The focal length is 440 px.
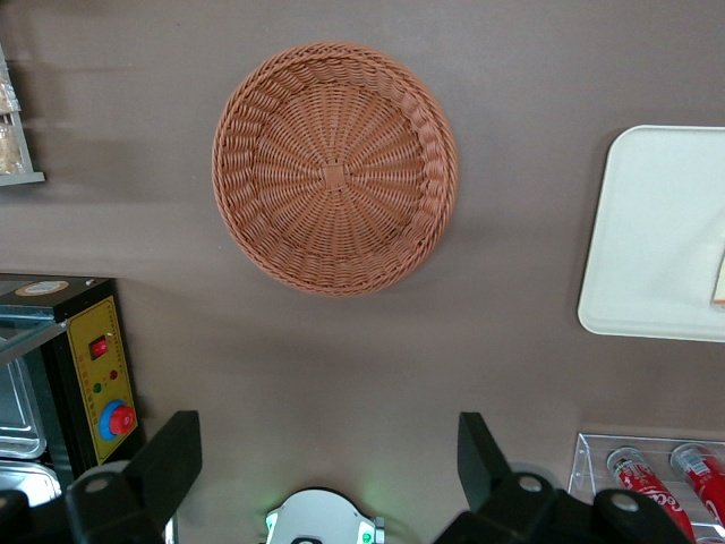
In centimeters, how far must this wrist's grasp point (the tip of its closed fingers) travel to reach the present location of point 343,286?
40.1

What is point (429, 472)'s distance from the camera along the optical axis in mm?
700

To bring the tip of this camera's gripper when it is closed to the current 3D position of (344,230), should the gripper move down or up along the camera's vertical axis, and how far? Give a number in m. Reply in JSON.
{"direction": "up", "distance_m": 0.115}

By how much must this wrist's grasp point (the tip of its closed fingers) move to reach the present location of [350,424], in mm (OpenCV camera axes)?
(-11, 177, 525)

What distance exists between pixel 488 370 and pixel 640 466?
0.245 meters

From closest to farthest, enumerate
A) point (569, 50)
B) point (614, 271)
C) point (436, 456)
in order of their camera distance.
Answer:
1. point (569, 50)
2. point (614, 271)
3. point (436, 456)

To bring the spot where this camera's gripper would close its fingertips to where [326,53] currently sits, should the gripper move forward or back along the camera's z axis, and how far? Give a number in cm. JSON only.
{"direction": "forward", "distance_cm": 30.5}

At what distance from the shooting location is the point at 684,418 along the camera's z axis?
621 millimetres

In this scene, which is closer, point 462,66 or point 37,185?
point 462,66

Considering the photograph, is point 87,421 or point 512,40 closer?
point 512,40

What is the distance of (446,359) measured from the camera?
635 mm

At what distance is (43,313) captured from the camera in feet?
1.777

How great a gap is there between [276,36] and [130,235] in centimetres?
34.2

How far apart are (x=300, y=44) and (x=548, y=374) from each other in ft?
1.792

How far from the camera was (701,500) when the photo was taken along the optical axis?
0.568 metres

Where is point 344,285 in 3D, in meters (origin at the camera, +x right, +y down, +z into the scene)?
(-0.026, 0.009, 0.563)

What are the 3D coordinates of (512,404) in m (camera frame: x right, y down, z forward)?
(0.216, 0.185, 0.645)

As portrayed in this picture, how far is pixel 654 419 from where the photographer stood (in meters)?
0.627

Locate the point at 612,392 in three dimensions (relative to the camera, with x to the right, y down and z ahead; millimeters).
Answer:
(351, 163, 621)

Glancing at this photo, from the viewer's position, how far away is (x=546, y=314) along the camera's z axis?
595 mm

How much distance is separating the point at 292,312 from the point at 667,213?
0.504 meters

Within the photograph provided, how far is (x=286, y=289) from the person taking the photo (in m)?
0.628

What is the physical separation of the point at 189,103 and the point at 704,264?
68.4cm

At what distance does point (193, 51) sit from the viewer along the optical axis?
1.777 feet

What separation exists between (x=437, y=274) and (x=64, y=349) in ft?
1.629

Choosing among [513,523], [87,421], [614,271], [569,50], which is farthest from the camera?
[87,421]

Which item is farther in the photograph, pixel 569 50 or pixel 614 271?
pixel 614 271
